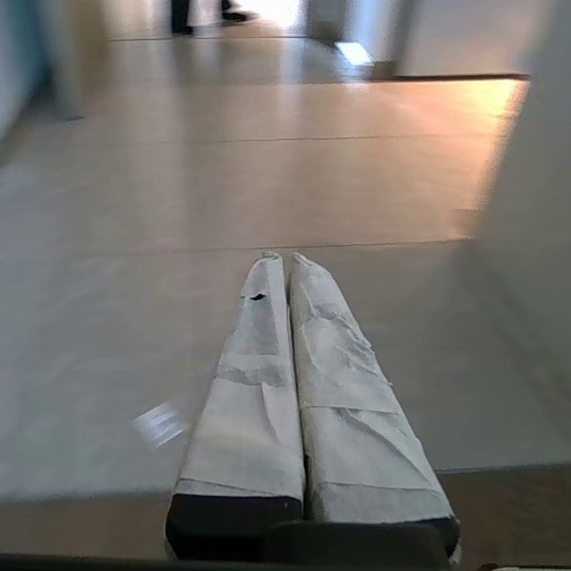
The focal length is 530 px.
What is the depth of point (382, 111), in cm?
193.9
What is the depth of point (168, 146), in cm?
169.4
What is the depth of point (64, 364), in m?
0.98
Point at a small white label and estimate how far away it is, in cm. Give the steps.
Pixel: (160, 425)
Endpoints: (142, 435), (177, 414)
Size in the image = sqrt((177 - 142)**2 + (435 - 414)**2) = 41 px
Actual size ~ 6.7 cm
Depth = focal length * actual size / size in the image = 530 * 6.7 / 41 = 86.6 cm
